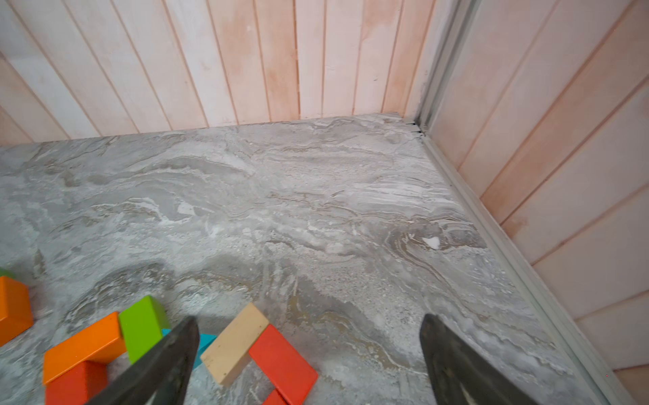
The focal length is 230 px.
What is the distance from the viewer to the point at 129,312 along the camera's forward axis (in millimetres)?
229

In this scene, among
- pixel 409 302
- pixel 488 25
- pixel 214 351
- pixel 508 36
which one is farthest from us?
pixel 488 25

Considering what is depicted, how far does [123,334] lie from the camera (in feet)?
0.713

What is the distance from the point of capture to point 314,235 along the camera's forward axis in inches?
12.49

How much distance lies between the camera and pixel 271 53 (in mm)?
421

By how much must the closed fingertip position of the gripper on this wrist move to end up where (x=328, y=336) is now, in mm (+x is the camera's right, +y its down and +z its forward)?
(17, 83, 141)

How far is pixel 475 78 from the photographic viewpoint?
0.396m

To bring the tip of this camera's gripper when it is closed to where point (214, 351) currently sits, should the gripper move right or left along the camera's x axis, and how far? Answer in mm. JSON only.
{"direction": "left", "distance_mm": 89}

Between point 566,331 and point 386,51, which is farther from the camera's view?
point 386,51

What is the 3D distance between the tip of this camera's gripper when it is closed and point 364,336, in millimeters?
172

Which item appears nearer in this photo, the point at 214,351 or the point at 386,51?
the point at 214,351

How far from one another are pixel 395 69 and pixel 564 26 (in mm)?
234

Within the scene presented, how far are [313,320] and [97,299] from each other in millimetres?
255

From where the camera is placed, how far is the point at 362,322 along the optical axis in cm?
24.6

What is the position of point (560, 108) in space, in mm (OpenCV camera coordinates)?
(305, -104, 276)

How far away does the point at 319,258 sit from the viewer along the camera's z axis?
29.5cm

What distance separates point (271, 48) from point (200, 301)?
40.3 centimetres

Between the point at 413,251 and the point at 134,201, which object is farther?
the point at 134,201

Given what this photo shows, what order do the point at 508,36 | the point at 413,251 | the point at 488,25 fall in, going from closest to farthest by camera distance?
the point at 413,251, the point at 508,36, the point at 488,25

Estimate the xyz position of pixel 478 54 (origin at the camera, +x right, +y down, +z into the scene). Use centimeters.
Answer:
(28.7, -23.2, 38.7)

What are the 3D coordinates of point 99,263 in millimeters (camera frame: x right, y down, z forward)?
(-277, 79, 297)

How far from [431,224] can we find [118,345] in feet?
1.269

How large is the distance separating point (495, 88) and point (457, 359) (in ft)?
1.431

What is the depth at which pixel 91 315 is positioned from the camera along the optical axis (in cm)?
25.7

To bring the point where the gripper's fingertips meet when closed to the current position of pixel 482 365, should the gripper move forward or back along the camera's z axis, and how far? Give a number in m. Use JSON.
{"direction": "back", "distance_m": 0.030}

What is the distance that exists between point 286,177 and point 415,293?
0.251 m

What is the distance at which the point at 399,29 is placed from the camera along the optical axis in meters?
0.409
